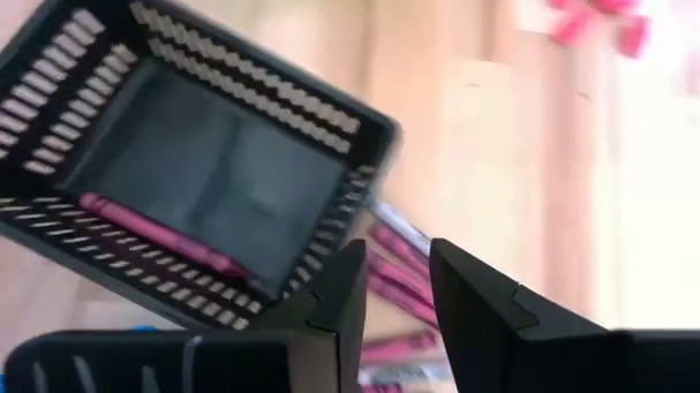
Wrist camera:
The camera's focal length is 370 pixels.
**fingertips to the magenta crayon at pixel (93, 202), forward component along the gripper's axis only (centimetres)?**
approximately 7.5cm

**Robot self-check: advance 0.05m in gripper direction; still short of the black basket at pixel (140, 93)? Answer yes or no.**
yes

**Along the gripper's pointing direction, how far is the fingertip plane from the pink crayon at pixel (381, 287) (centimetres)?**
approximately 7.2cm

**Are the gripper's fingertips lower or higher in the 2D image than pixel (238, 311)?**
higher

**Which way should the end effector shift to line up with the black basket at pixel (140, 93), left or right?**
left

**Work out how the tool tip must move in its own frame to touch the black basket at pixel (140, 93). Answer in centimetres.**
left: 13.5cm, up: 3.3cm, forward: 11.1cm

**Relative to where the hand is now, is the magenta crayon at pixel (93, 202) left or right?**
left

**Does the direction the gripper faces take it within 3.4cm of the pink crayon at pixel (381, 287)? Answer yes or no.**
no

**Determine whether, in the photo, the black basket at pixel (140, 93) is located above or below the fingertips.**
above

